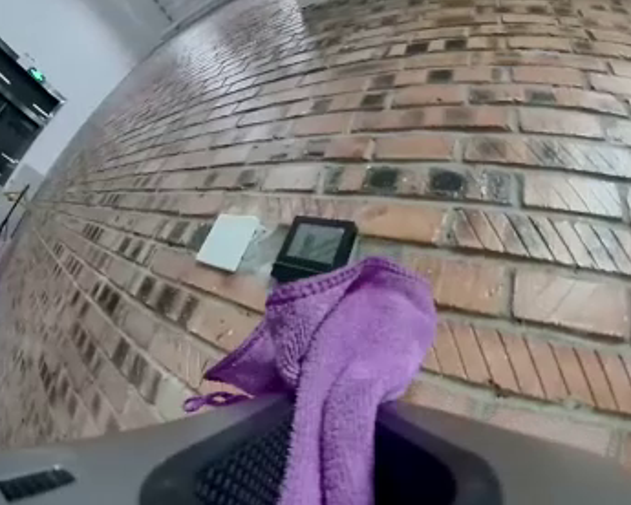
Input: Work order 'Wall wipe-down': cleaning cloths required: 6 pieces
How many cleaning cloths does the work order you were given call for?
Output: 6 pieces
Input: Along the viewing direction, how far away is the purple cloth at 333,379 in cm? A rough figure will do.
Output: It's 9cm away.
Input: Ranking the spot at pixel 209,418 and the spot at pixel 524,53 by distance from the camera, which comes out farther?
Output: Probably the spot at pixel 524,53.
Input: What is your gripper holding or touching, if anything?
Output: Your gripper appears to be holding a purple cloth.
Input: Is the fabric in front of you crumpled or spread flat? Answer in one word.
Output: Crumpled
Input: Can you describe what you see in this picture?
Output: A purple cloth hangs at the gripper in front of a brick-patterned wall that has a white square plate and a small black-framed device on it.
